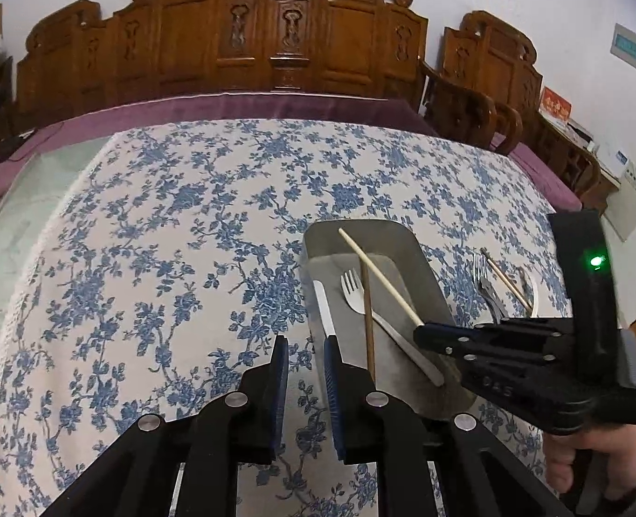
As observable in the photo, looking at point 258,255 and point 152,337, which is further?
point 258,255

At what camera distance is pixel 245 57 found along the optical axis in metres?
0.947

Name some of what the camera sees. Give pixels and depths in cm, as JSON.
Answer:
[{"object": "floral cloth", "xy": [167, 245], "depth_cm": 31.2}]

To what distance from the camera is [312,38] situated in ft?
3.082

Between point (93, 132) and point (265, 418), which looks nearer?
point (265, 418)

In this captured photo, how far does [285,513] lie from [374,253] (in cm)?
28.9

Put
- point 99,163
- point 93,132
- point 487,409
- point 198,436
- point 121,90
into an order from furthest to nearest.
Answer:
point 121,90, point 93,132, point 99,163, point 487,409, point 198,436

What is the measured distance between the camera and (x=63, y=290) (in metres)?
0.244

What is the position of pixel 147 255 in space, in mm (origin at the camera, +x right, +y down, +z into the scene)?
(-203, -6, 298)

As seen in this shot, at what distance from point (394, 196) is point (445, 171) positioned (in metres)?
0.188

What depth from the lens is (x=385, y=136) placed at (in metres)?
0.588

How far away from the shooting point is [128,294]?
0.857 ft

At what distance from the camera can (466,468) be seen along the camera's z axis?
0.153ft

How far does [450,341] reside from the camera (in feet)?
0.586

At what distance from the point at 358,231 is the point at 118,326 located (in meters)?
0.276

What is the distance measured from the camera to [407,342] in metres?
0.265

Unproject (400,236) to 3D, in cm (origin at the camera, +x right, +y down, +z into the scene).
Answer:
(9.2, -2.5, 31.3)

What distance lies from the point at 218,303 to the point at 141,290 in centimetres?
9.2
